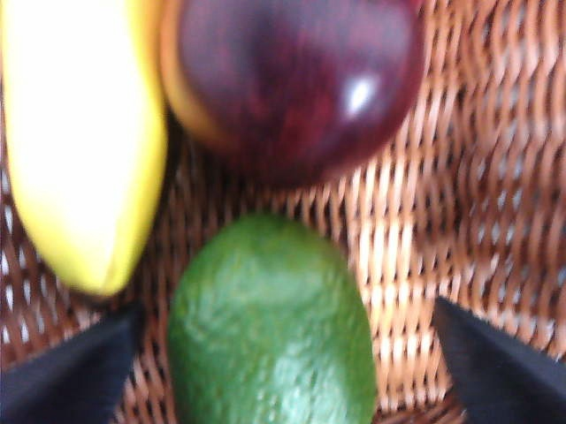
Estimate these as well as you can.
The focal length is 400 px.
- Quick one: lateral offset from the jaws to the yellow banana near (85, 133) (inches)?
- 2.1in to the left
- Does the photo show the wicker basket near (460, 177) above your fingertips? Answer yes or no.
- Yes
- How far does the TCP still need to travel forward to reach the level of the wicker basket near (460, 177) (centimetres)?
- Approx. 3.5cm
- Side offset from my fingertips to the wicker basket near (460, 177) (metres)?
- 0.060m to the right
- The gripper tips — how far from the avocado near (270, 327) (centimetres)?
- Approx. 2.8cm
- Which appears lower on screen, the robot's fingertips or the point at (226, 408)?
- The point at (226, 408)
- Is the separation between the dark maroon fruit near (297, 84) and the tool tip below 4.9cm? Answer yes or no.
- No
